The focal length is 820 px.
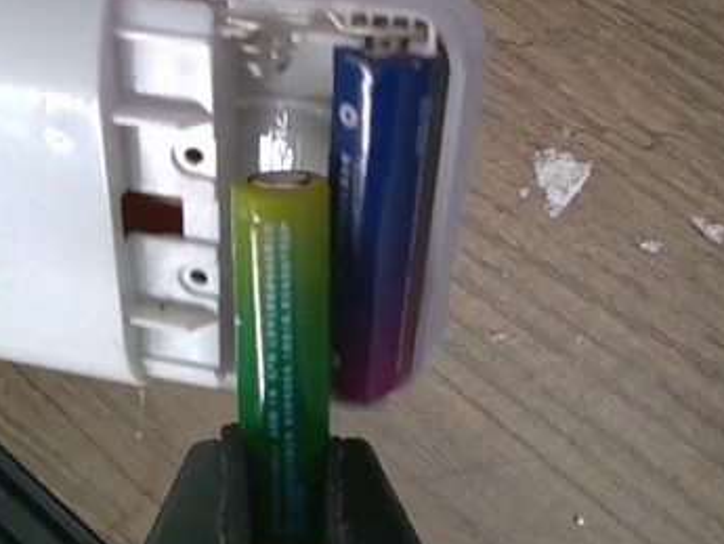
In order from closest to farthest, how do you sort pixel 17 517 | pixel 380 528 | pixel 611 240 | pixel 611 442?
pixel 380 528
pixel 611 240
pixel 611 442
pixel 17 517

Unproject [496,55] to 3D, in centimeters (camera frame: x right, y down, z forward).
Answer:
(3.9, -6.4, 23.8)

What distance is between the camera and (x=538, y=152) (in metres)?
0.244

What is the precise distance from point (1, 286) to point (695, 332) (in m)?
0.206

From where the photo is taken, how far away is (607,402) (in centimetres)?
26.3

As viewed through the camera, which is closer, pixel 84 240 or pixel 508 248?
pixel 84 240

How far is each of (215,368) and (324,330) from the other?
19 millimetres

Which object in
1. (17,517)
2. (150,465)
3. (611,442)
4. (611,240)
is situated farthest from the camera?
(17,517)

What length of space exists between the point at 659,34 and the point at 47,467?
31.1 centimetres

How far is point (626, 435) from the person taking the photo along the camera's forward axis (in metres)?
0.264

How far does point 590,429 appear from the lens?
26.8cm

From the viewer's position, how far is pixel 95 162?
82 mm

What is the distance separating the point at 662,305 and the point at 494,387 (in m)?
0.060

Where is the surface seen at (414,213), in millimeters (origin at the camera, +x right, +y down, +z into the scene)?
(5, -6, 84)

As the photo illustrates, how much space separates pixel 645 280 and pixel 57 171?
199 millimetres

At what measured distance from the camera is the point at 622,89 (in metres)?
0.230

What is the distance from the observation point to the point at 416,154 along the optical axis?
8.1 cm

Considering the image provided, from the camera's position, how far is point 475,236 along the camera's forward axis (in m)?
0.260

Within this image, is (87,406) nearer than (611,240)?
No

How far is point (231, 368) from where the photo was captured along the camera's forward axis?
0.319ft

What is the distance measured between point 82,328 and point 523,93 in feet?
0.573

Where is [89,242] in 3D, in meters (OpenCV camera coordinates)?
(-0.030, -0.003, 0.088)

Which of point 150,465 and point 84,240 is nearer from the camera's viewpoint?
point 84,240
